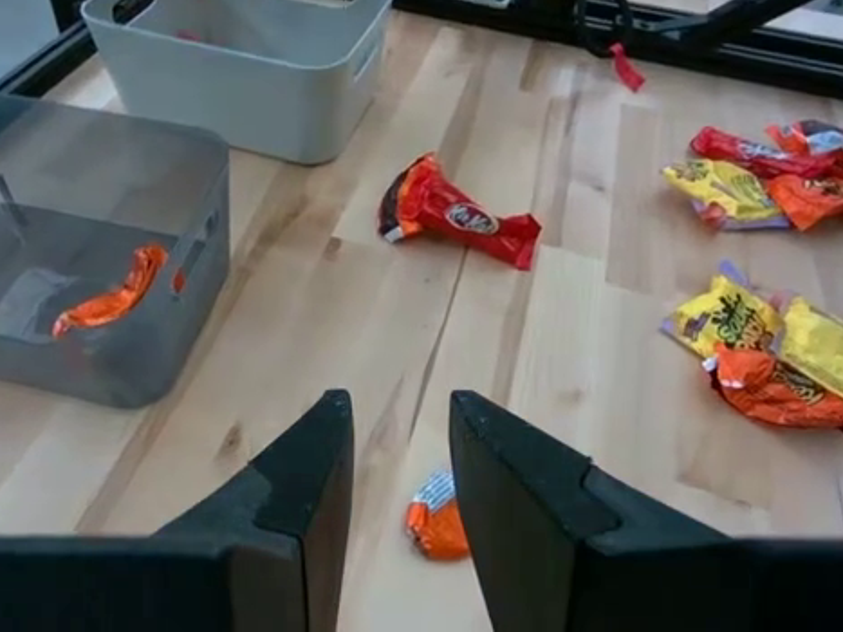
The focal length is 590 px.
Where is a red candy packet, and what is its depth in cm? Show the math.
Pixel: (426, 206)
Opposite edges: (387, 192), (539, 225)
Size in the image = sqrt((539 - 387)**2 + (225 - 192)**2) = 156 px
Actual size ~ 10.0 cm
Distance from the camera = focal length * actual size / size in the image = 590 * 10.0 / 156 = 37.8 cm
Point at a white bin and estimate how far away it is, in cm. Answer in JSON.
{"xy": [246, 62], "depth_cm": 36.5}
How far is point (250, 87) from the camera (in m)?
0.380
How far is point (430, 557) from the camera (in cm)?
25.8
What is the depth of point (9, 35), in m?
2.180
